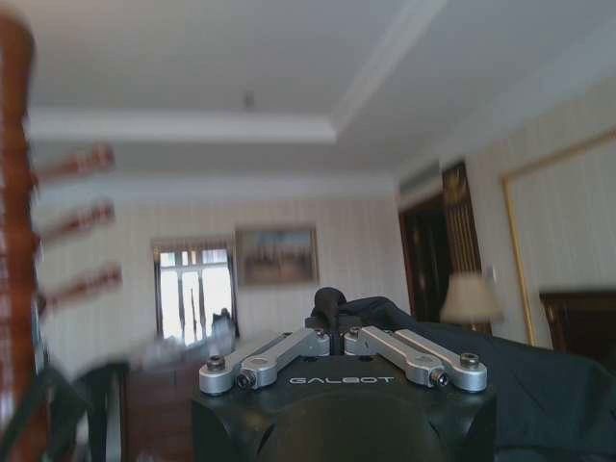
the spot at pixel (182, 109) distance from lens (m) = 2.57
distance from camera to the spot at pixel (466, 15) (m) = 1.74
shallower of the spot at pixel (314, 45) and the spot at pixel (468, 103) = spot at pixel (314, 45)
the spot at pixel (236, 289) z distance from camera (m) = 3.60
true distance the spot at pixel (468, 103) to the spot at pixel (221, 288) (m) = 2.57
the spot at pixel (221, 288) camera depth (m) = 3.56
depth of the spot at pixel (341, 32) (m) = 1.95
